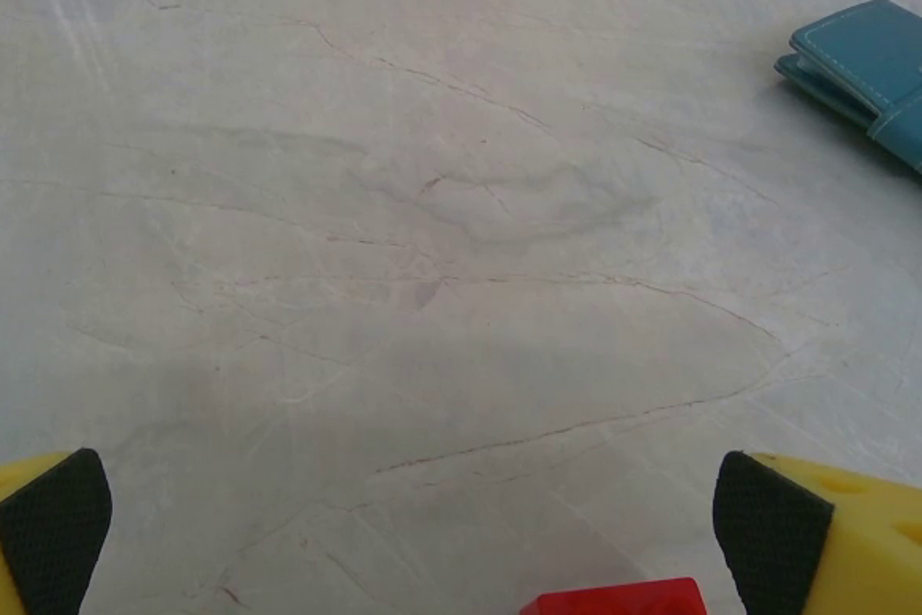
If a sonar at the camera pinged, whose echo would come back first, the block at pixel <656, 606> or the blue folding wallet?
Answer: the block
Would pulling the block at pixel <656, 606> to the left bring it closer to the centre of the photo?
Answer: yes
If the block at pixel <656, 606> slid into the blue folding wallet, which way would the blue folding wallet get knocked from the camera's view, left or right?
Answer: right
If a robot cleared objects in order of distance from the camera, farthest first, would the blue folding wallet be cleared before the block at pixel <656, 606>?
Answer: yes
